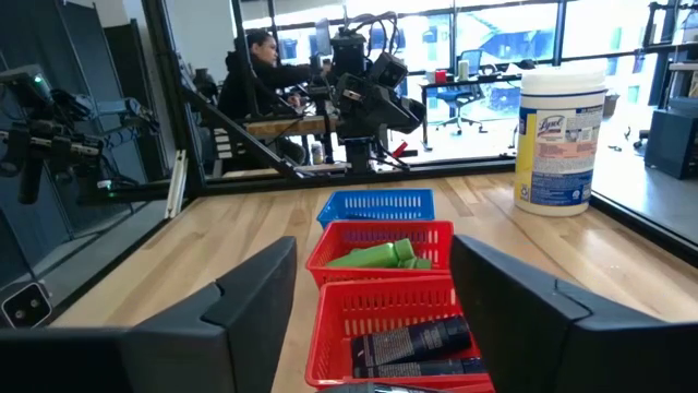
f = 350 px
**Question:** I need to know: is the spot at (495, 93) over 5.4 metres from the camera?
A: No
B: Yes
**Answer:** A: No

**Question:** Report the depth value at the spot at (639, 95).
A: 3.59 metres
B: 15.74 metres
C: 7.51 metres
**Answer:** A: 3.59 metres

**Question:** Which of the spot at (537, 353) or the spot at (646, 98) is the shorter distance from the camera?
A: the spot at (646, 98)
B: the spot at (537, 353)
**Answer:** B: the spot at (537, 353)

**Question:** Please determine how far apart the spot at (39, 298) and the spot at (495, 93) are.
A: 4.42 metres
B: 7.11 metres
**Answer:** A: 4.42 metres

